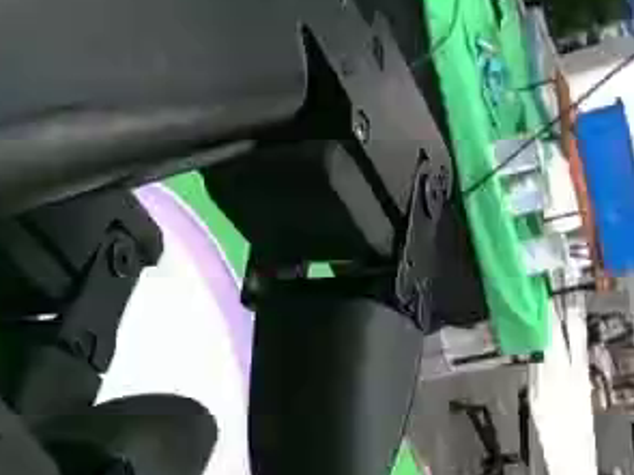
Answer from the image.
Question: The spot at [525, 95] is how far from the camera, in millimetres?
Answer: Approximately 1371 millimetres.

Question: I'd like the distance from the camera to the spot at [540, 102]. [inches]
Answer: Somewhere near 53.8 inches.

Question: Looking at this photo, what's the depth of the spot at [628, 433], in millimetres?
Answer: Estimated at 3331 millimetres.

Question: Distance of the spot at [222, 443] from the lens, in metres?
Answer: The depth is 0.434 metres.

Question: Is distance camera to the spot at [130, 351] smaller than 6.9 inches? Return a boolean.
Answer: false

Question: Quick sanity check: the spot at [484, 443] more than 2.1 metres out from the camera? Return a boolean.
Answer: true

